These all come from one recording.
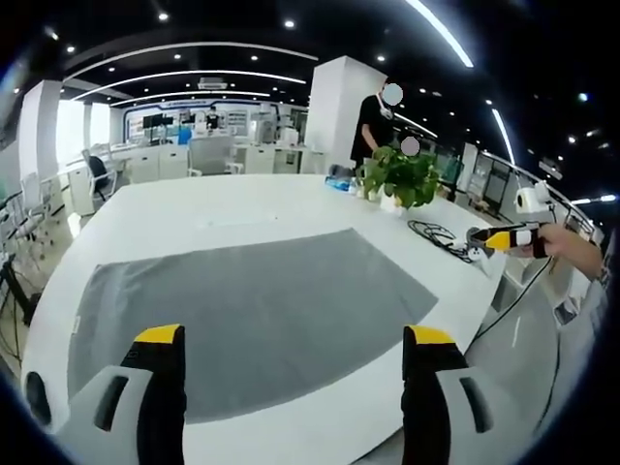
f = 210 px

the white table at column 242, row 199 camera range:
737 millimeters
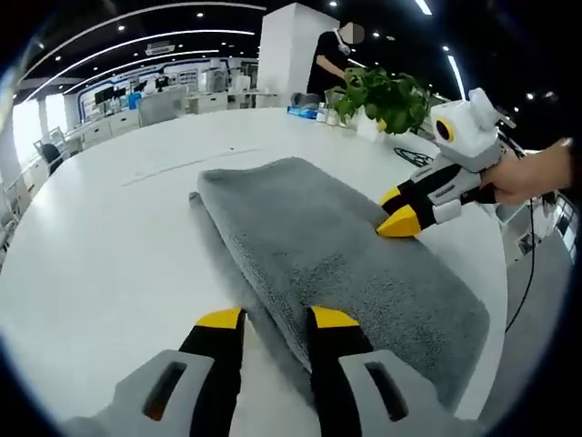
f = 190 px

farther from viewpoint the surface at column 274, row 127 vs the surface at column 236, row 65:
the surface at column 236, row 65
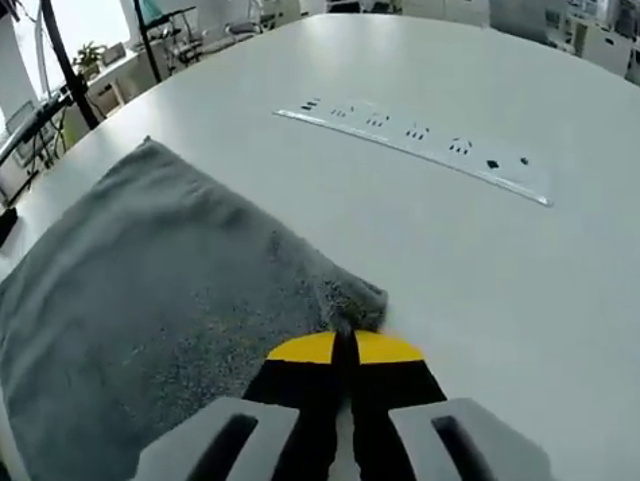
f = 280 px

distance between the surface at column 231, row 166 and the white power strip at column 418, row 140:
169 millimeters
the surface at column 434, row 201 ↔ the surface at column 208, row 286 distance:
155 millimeters
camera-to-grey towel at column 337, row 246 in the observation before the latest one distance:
170 millimeters
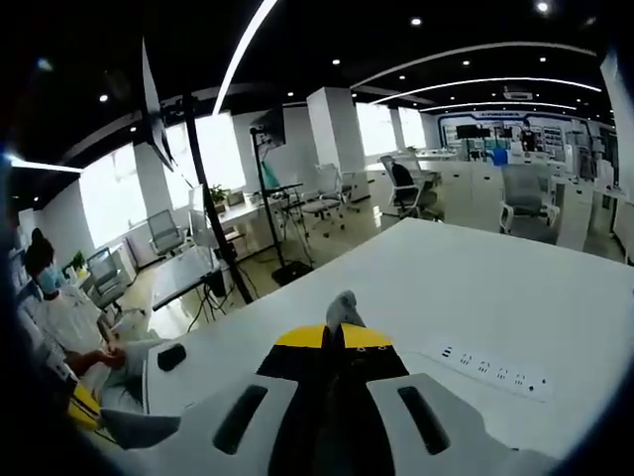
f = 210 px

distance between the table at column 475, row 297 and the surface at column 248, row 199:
2988 millimeters
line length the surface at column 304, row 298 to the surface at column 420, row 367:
358 millimeters
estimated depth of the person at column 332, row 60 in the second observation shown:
1109 millimeters
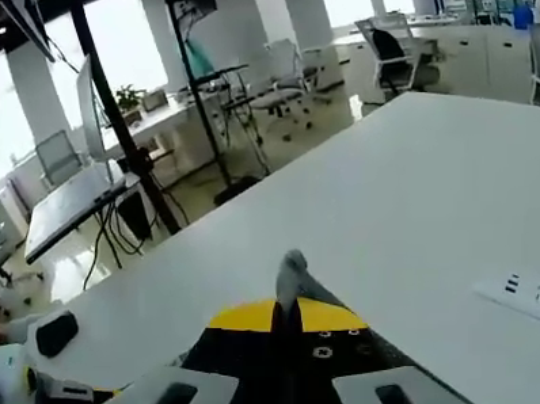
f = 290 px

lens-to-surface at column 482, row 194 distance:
342 millimeters
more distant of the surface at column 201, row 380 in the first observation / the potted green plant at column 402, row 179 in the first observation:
the potted green plant at column 402, row 179 in the first observation
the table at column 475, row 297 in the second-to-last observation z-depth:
399 millimeters
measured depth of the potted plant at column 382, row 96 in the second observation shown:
466 millimeters
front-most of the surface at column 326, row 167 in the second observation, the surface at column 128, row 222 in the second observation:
the surface at column 128, row 222 in the second observation
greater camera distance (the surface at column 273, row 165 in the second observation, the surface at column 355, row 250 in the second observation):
the surface at column 273, row 165 in the second observation
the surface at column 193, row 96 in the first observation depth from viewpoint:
4640 millimeters
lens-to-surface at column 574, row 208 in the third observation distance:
153 millimeters
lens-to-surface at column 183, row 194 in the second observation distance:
239 millimeters
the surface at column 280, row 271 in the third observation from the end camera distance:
154 millimeters
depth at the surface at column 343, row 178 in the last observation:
506 millimeters
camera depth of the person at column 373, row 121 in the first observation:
1526 millimeters
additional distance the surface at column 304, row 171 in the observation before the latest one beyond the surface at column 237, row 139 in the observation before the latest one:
758 millimeters
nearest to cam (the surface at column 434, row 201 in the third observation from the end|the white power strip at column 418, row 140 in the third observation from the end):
the surface at column 434, row 201 in the third observation from the end
